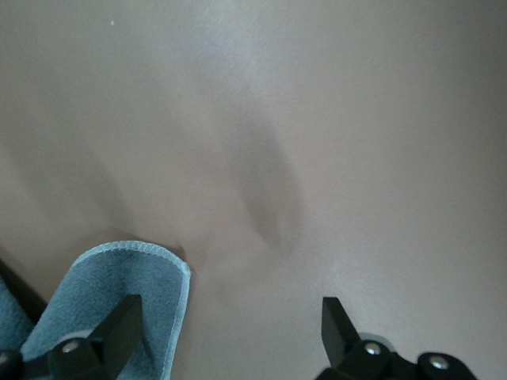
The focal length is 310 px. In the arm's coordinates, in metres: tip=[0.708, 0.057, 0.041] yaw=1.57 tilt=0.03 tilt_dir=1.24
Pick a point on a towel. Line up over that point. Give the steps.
Towel: pixel (113, 271)
Spot straight below the gripper: (236, 274)
Gap right in the picture ~ -0.074 m
Gap up in the picture ~ 0.009 m
Picture right, in the arm's axes = (cos(yaw), sin(yaw)) = (cos(1.57), sin(1.57)) = (0.001, 1.000)
Picture up, in the arm's axes = (-sin(yaw), cos(yaw)) = (-1.000, 0.001)
Move = gap right * picture right + gap up * picture up = -0.074 * (0.001, 1.000) + 0.009 * (-1.000, 0.001) = (-0.009, -0.074) m
Goal = tip + move = (0.708, 0.057) + (-0.009, -0.074) = (0.699, -0.017) m
Distance to move = sqrt((-0.009)**2 + (-0.074)**2) = 0.075 m
Lined up before the move (within 0.02 m)? 0.075 >= 0.02, so no
